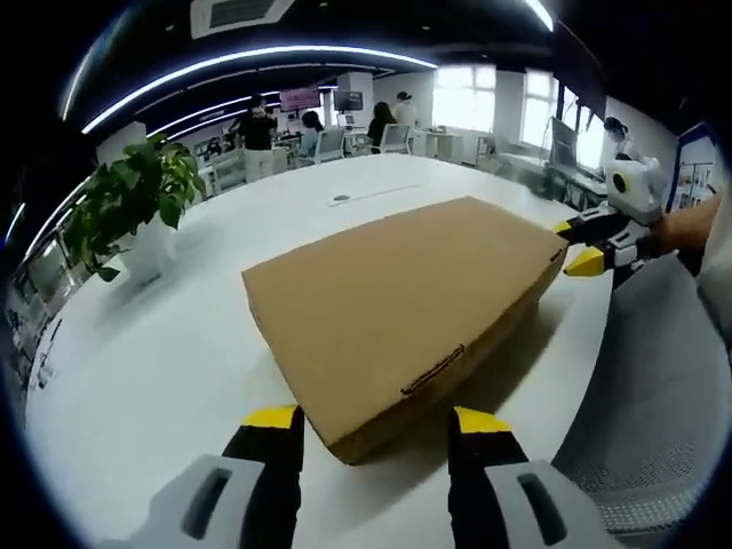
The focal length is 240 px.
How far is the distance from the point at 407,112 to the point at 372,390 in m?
3.87

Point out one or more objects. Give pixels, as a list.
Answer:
- white table (160, 343)

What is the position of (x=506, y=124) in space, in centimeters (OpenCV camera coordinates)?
(241.2, -325.6, 315.0)

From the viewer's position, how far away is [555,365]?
0.649 feet

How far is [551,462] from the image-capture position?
12.6 centimetres

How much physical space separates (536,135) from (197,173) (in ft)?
15.93

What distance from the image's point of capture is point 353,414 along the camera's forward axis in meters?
0.09

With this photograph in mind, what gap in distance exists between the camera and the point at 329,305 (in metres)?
0.13

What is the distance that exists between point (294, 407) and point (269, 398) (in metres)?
0.12

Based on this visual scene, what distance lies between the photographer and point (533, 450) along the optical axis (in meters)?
0.14

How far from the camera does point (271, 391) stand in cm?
19.5

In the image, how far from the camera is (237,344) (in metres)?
0.23

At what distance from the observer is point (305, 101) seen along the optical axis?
233.6 cm

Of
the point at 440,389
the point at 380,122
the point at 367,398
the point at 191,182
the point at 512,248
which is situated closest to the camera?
the point at 367,398

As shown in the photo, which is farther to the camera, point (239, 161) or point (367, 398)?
point (239, 161)

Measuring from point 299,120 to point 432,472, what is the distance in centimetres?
367.1

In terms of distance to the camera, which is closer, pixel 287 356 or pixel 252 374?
pixel 287 356

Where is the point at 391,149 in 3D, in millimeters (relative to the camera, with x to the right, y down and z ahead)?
(183, -1892, 2647)
